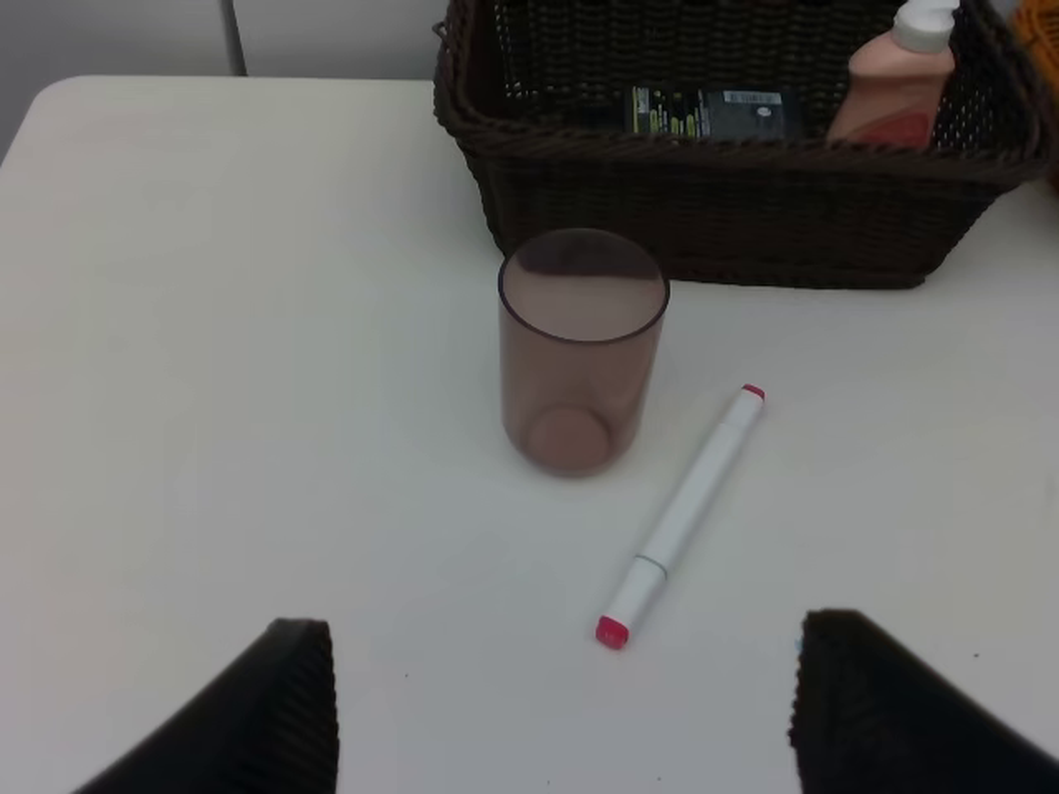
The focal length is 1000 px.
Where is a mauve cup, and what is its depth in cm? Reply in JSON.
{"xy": [583, 353], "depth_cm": 38.4}
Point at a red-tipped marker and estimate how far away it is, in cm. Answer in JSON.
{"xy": [689, 511], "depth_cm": 43.4}
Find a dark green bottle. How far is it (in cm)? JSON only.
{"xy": [713, 111], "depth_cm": 56.2}
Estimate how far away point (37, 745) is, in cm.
37.0
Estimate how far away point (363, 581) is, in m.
0.419
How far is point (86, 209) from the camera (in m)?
0.562
